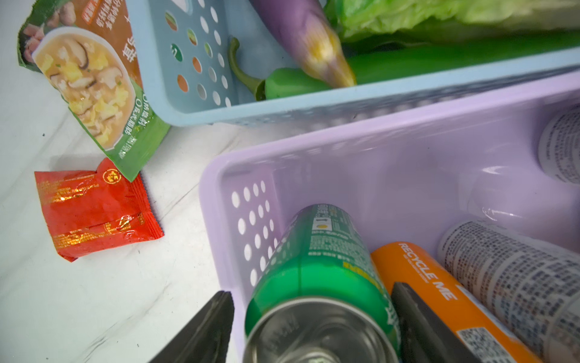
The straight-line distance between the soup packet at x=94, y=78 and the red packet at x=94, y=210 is 0.10 meters.
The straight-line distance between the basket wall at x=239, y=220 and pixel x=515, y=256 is 0.16 meters.
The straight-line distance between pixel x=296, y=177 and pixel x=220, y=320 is 0.11 meters.
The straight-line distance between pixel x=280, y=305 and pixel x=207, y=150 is 0.15 meters.
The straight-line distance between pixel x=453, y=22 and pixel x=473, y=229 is 0.13 meters.
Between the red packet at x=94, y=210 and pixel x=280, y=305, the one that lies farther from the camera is the red packet at x=94, y=210.
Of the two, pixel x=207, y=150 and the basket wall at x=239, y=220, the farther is pixel x=207, y=150.
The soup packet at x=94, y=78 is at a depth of 0.17 meters.
